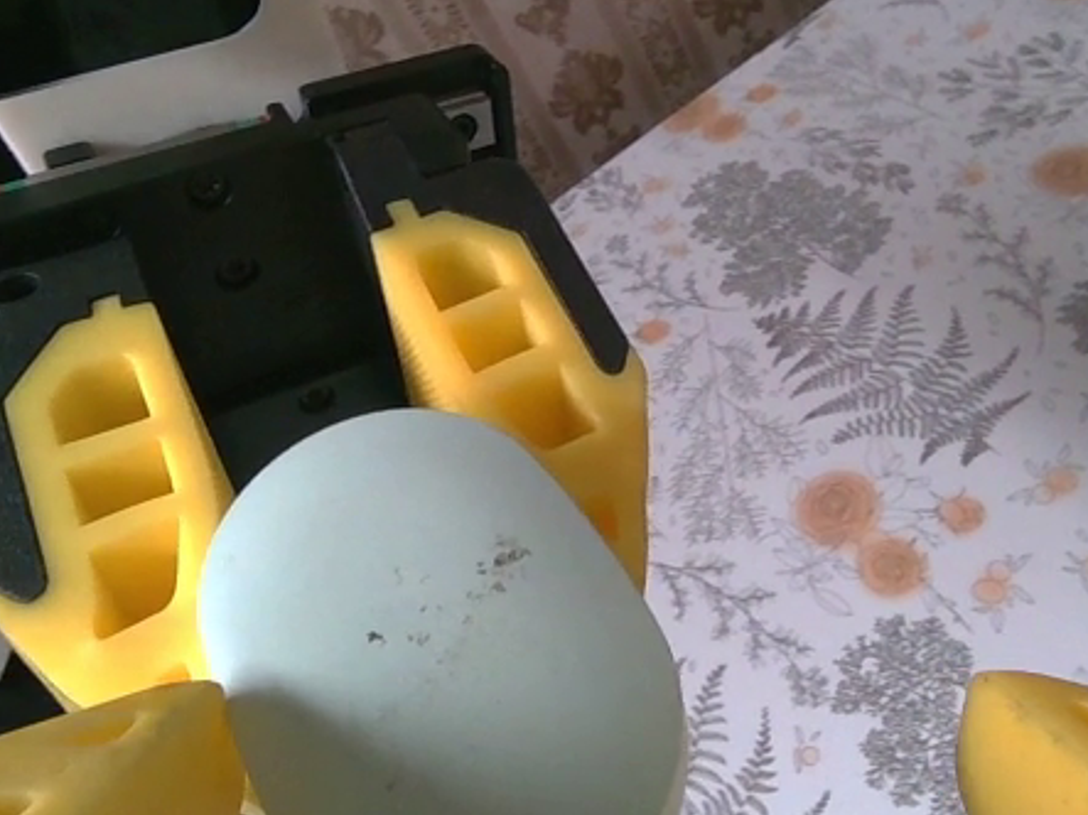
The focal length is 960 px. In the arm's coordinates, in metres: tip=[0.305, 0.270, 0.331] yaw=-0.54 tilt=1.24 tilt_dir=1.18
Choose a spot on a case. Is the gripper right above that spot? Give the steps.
Case: at (438, 678)
Spot straight below the gripper: (603, 722)
Error right in the picture ≈ -0.011 m
Error up in the picture ≈ 0.001 m
Picture right, in the arm's axes = (cos(yaw), sin(yaw)) = (cos(-0.54), sin(-0.54)) = (0.858, -0.514)
Picture up, in the arm's axes = (-sin(yaw), cos(yaw)) = (0.514, 0.858)
Move = error right · picture right + error up · picture up = -0.011 · (0.858, -0.514) + 0.001 · (0.514, 0.858) = (-0.009, 0.007) m
New position = tip + move = (0.305, 0.270) + (-0.009, 0.007) = (0.296, 0.277) m
Length of the move = √((-0.009)² + 0.007²) = 0.011 m
Lined up (within 0.02 m)? 0.011 < 0.02, so yes
